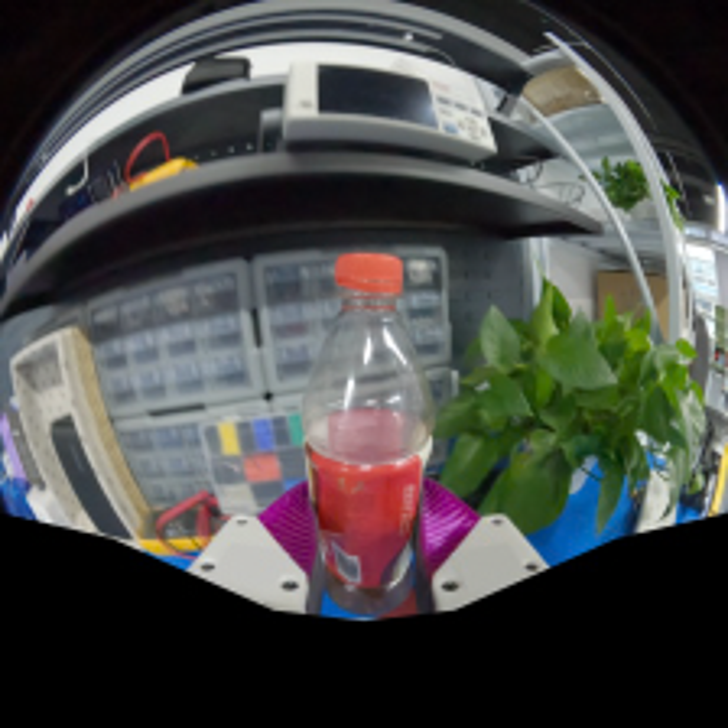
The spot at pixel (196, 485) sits 0.357 m from the camera.
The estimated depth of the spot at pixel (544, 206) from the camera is 0.287 m.
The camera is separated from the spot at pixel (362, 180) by 0.234 m.
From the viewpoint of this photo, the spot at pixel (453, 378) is 0.440 m away.
